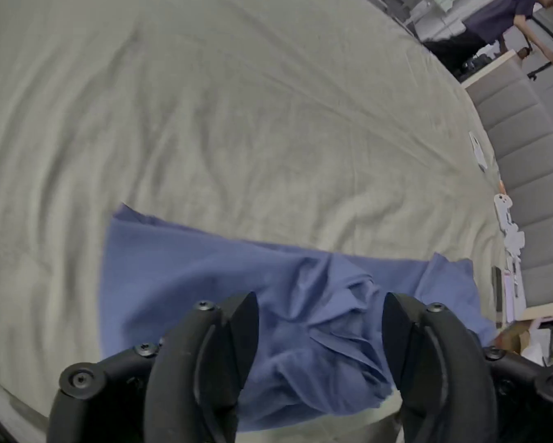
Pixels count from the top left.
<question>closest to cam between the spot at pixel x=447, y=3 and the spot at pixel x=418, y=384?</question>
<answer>The spot at pixel x=418, y=384 sits closer.</answer>
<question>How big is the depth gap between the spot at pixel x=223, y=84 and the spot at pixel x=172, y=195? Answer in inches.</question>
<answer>Depth difference is 1.6 inches.</answer>
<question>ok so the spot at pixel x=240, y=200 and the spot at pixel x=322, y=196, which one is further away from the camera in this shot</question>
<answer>The spot at pixel x=322, y=196, it's more distant.</answer>
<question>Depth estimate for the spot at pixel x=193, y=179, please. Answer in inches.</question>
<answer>I'd estimate 7.1 inches.</answer>
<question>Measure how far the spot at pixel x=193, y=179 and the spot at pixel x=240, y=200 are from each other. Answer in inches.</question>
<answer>Somewhere around 1.7 inches.</answer>
